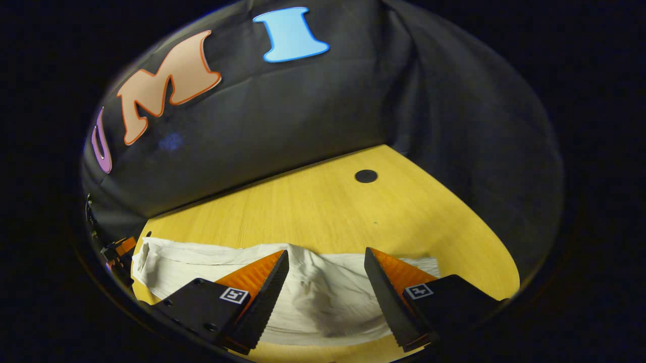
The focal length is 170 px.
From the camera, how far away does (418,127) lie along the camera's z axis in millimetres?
516

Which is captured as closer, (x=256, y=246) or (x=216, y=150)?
(x=256, y=246)

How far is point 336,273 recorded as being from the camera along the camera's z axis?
19.8cm

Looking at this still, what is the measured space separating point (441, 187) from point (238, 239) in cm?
50.5

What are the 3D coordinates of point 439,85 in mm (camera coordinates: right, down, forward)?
(422, -414, 356)

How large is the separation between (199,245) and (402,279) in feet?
1.378

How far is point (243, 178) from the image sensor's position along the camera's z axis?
1.537 ft

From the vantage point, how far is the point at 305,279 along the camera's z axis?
182 mm

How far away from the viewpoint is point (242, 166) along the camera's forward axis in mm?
440

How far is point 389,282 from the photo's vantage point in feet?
0.268

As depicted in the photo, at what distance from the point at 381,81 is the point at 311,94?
0.244 metres

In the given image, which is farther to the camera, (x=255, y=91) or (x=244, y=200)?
(x=244, y=200)

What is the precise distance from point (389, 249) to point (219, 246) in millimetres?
346

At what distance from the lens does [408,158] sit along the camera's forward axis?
0.579 metres

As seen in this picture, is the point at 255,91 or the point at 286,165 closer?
the point at 255,91

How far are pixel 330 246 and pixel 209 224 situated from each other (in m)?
0.363

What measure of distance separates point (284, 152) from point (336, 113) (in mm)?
200

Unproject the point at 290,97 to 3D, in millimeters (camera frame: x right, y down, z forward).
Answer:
(-86, -264, 360)

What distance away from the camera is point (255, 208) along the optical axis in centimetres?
40.0

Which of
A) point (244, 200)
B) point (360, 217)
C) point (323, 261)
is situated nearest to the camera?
point (323, 261)

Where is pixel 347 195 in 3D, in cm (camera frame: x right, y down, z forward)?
(5.6, 2.7, 37.2)

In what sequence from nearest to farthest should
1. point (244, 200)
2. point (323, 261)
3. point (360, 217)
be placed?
point (323, 261), point (360, 217), point (244, 200)

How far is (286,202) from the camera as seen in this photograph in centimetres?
39.6
